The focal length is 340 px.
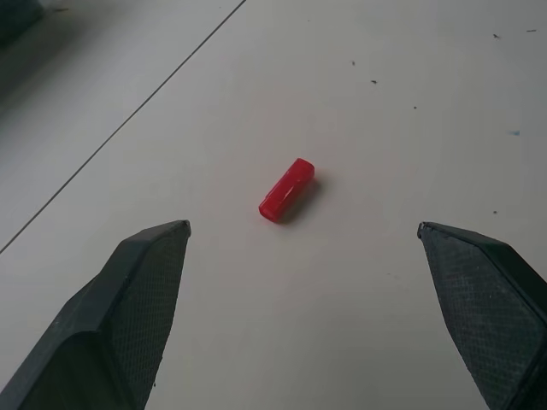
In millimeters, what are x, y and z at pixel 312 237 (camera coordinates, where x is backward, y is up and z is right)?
(-145, -13, 17)

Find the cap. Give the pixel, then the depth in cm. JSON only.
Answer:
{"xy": [287, 189], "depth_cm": 15.3}

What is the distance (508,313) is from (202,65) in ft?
0.640

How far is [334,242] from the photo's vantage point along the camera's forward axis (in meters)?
0.142

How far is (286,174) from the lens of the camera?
15.6 cm

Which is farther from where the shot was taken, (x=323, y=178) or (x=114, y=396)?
(x=323, y=178)

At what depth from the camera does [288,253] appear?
0.461 ft

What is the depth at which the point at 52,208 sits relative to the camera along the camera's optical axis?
0.537ft

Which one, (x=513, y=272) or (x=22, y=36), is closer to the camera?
(x=513, y=272)

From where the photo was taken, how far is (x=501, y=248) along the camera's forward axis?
73 millimetres

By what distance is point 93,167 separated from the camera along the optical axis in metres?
0.174

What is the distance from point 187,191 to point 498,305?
128mm

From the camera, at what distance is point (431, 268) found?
0.317 ft

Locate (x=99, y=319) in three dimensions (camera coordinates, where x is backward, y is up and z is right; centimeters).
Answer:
(-5.7, -1.9, -3.0)

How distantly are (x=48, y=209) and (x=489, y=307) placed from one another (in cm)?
18.3

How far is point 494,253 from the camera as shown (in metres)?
0.072

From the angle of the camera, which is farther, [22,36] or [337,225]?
[22,36]

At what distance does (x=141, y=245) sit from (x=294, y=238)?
3.20 inches
